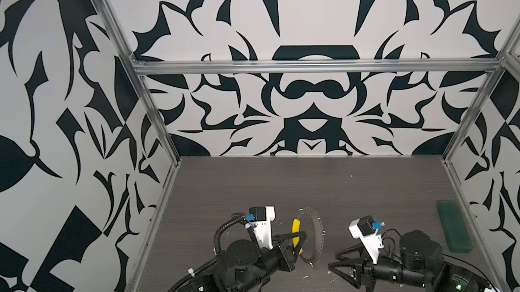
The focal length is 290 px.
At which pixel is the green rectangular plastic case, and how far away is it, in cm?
(452, 217), 103.4 cm
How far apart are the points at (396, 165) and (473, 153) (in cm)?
28.7
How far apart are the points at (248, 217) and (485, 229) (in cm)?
90.2
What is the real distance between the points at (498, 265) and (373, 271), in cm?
65.5
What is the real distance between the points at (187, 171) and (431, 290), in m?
1.047
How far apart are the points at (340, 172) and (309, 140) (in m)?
0.187
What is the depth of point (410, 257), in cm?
51.6
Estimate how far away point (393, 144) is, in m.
1.236
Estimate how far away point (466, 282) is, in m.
0.515
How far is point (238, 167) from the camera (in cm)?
122.0
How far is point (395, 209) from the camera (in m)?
1.068
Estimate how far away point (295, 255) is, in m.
0.628
